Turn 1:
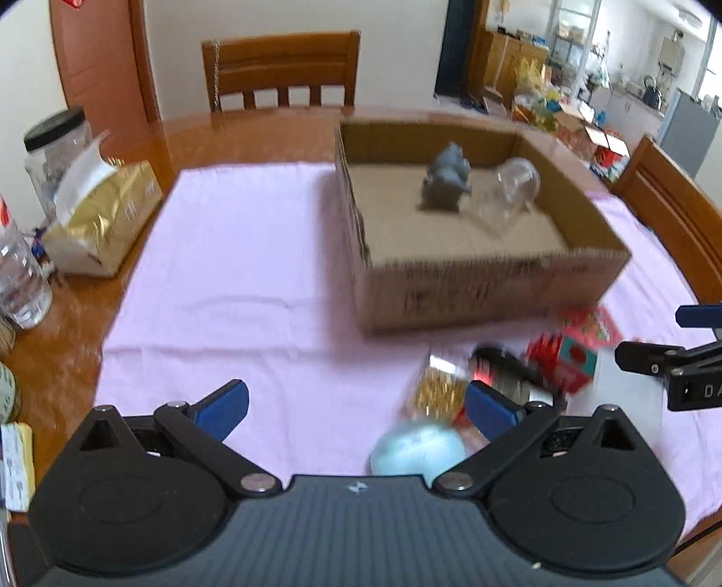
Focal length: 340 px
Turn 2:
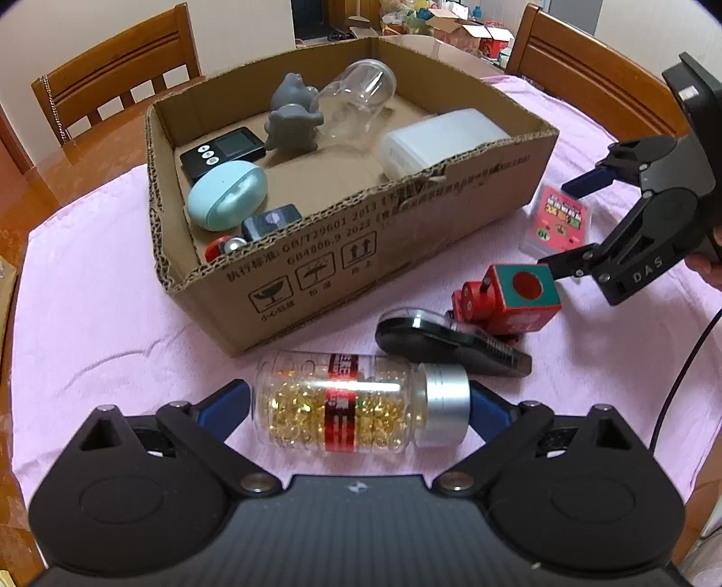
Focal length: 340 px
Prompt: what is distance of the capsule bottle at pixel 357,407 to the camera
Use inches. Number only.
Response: 5.1

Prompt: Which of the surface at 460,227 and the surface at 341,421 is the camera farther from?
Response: surface at 460,227

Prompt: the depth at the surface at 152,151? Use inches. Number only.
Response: 7.2

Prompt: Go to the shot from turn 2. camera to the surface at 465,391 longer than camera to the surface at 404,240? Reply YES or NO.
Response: NO.

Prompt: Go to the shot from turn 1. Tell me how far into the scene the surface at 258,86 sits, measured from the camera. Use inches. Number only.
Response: 26.7

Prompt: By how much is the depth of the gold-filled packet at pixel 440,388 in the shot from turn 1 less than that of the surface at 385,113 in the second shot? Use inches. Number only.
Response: 3.7

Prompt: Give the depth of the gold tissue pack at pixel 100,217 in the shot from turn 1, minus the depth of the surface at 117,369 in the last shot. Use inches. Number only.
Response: 2.9

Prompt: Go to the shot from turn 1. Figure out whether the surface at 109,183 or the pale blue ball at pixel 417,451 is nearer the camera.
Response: pale blue ball at pixel 417,451

